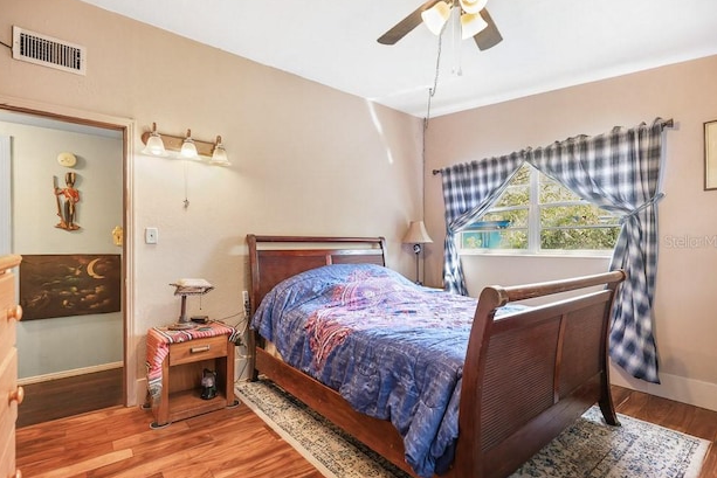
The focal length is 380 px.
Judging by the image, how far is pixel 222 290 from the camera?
2.93 metres

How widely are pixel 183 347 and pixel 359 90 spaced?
2754 millimetres

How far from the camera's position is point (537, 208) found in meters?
3.65

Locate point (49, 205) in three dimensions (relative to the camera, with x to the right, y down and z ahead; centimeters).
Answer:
(-272, -30, 331)

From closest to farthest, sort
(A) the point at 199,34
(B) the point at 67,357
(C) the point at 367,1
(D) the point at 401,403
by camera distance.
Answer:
1. (D) the point at 401,403
2. (C) the point at 367,1
3. (A) the point at 199,34
4. (B) the point at 67,357

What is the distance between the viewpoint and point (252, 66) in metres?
3.09

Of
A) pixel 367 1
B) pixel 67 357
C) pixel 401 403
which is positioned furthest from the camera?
pixel 67 357

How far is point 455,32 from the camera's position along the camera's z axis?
2668mm

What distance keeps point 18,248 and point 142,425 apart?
2057 millimetres

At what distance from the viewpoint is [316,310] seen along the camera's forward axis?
2.48m

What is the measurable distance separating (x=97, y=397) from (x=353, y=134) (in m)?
3.09

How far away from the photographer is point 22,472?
182cm

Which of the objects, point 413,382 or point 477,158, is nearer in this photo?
point 413,382

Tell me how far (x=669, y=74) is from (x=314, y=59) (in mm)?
2756

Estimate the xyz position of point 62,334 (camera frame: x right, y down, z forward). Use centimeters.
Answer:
(-260, 84, 331)

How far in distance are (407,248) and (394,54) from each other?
209cm

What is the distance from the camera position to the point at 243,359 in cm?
303

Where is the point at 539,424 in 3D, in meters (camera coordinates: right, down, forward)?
(0.84, 0.87, 1.74)

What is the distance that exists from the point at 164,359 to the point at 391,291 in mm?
1618

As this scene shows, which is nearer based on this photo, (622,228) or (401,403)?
(401,403)

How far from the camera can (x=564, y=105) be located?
3.39m

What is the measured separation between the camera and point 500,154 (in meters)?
3.82

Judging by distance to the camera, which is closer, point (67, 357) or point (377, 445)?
point (377, 445)
